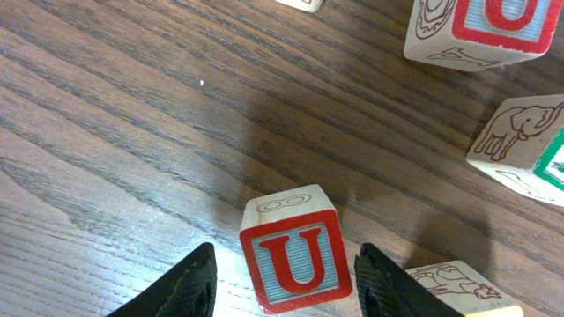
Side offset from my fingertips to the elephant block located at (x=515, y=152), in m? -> 0.078 m to the right
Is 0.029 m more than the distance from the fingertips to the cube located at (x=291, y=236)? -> yes
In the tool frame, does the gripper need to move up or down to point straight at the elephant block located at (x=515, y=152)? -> up
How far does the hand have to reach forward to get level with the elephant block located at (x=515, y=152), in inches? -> ~0.6 in
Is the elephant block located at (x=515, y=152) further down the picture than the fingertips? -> no
